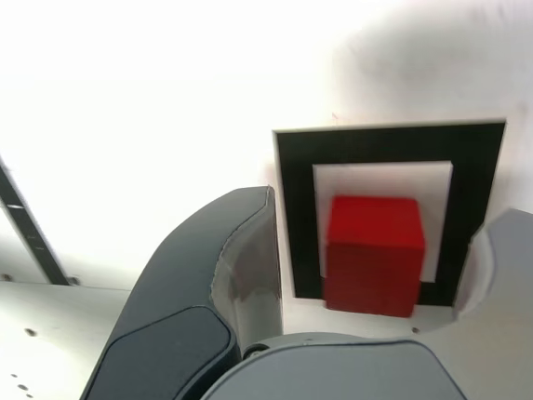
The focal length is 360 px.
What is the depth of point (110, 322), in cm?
28.5
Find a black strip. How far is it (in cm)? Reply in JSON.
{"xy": [12, 205], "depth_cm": 23.6}
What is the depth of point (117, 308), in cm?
27.3
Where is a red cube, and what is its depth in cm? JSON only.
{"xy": [375, 251], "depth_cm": 15.0}
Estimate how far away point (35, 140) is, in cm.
20.3
